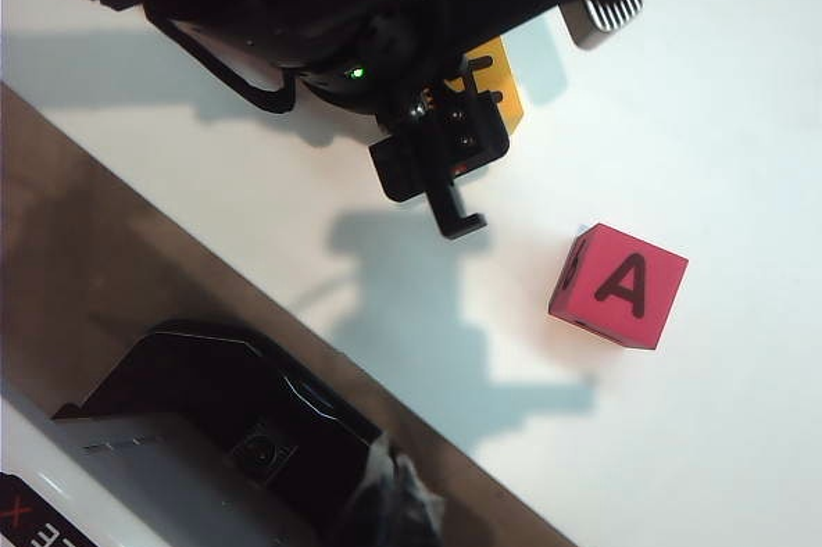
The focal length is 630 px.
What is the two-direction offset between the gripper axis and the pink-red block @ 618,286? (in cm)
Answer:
right: 9.0 / down: 11.2
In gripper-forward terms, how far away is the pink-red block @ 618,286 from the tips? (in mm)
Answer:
202
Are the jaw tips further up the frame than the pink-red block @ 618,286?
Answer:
no
